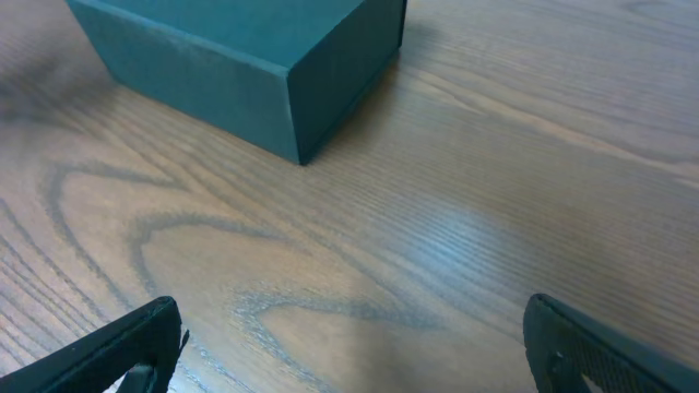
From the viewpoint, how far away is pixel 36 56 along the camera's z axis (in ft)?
1.163

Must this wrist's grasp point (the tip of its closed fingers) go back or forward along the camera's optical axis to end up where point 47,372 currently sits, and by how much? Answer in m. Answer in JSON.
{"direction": "back", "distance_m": 0.037}

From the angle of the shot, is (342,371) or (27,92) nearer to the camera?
(342,371)

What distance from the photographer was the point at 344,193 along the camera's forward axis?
250mm

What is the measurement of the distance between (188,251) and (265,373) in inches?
3.63

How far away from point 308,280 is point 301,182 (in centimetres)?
7.4

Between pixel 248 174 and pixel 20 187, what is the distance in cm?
16.9

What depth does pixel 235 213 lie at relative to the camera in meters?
0.242

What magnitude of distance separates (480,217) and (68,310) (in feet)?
0.851

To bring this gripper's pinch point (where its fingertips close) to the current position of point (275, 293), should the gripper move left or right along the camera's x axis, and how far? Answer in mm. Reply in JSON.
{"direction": "left", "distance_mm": 41}

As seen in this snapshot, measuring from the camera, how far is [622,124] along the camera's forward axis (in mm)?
285

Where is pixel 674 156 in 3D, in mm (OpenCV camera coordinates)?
(248, -29, 265)

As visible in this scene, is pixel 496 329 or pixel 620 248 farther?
pixel 620 248

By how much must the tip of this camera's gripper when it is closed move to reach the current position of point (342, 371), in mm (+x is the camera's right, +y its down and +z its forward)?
(-2, 58, 89)

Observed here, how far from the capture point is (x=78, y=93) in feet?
1.048

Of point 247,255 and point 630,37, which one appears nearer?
point 247,255

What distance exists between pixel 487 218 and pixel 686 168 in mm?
161

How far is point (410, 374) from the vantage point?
0.183 meters

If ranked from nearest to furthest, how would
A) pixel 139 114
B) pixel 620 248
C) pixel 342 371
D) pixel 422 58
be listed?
pixel 342 371
pixel 620 248
pixel 139 114
pixel 422 58

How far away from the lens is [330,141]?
280 mm

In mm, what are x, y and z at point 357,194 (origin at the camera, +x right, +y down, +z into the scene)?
(8, 0, 249)

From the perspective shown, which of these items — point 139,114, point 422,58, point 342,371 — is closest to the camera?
point 342,371

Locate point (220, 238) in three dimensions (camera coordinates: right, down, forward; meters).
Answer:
(-0.082, 0.029, 0.231)

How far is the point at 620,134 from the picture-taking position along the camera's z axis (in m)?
0.279

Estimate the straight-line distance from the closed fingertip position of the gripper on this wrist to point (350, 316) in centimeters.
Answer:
11.2

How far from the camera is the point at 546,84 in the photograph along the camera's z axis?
316 mm

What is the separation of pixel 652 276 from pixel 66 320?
0.346 metres
